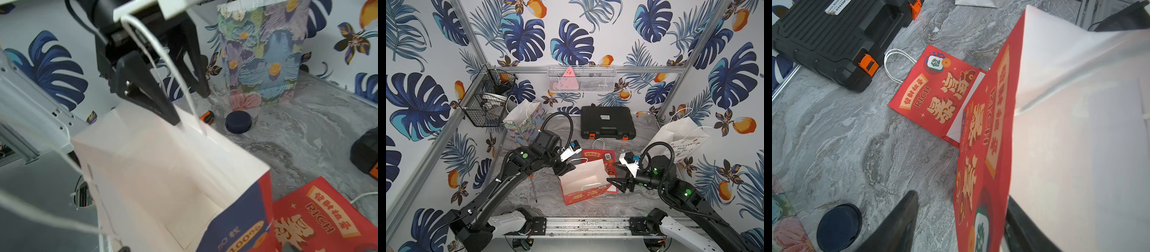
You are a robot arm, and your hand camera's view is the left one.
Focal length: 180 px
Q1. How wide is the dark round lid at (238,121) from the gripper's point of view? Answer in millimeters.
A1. Roughly 83 millimeters.

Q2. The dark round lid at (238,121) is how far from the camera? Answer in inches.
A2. Its depth is about 22 inches.

